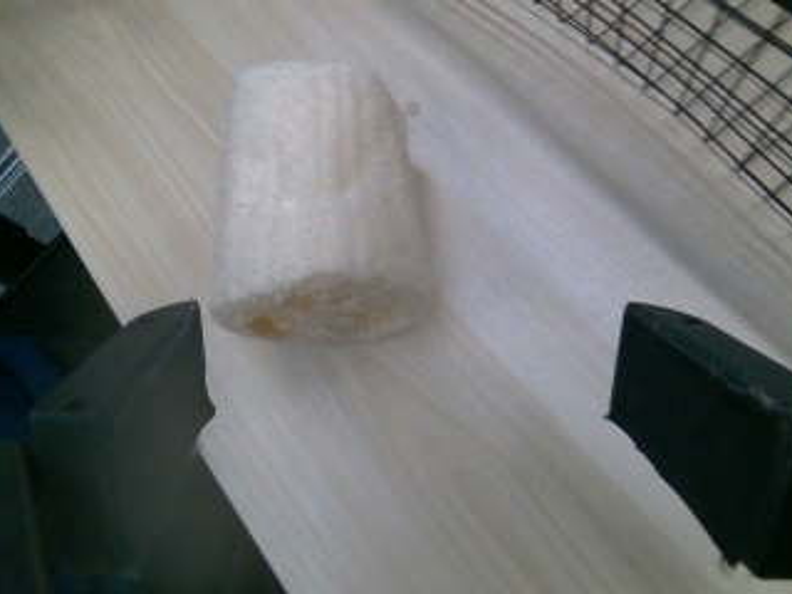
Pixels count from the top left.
the pale sponge range from camera = 14.0 cm
physical length of the pale sponge = 8.6 cm
width across the pale sponge = 5.7 cm
